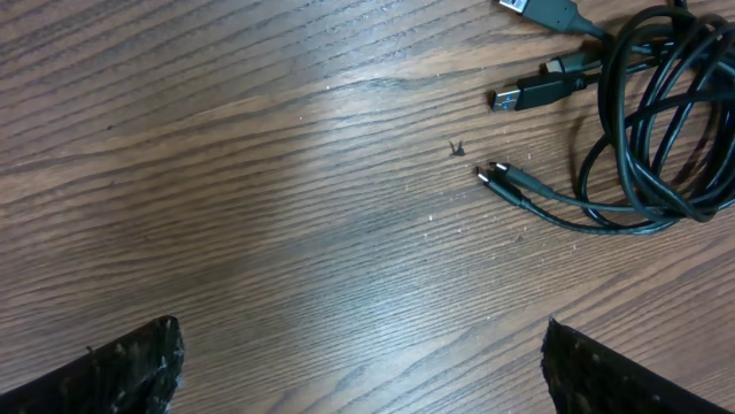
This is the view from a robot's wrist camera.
<question>Project the fingertip-to-USB plug at pixel (523, 94) vector onto the approach axis: how long is it? I need it in centimeters.</question>
<answer>Approx. 11.8 cm.</answer>
<question>Seen from my wrist camera, is the USB plug at pixel (523, 94) above or below my line, and how far? I need it in centimeters.</question>
<answer>The USB plug at pixel (523, 94) is 4.1 cm up.</answer>
<question>Could you tell me how far to the left or right the coil at pixel (643, 128) is from the fingers? I need it in centimeters.</question>
<answer>From here, 14.1 cm right.</answer>
<question>gripper has to go left to reach the thin silver-tipped plug at pixel (501, 185)? (Y/N)</question>
<answer>N</answer>
<question>how far sideways is the USB plug at pixel (523, 94) from the tool tip
I need it in centimeters.</question>
<answer>About 7.7 cm right, I think.</answer>
<question>Would the gripper still be short of the coil at pixel (643, 128) after advancing 9 cm in the direction it points? (Y/N)</question>
<answer>Y</answer>
<question>What's the approach-axis offset to the thin silver-tipped plug at pixel (501, 185) from the fingertips? I need it in centimeters.</question>
<answer>The thin silver-tipped plug at pixel (501, 185): 11.2 cm.</answer>
